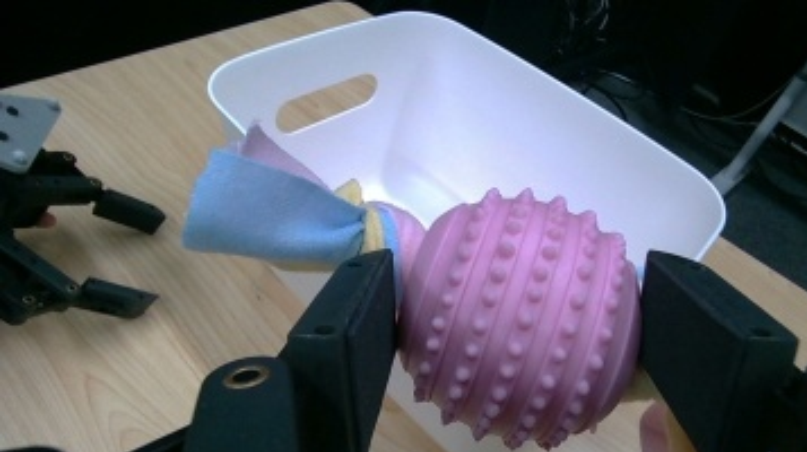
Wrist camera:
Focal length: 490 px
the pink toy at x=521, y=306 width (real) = 5 cm
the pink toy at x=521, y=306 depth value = 9 cm
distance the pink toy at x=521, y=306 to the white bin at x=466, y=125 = 32 cm
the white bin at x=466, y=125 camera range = 38 cm
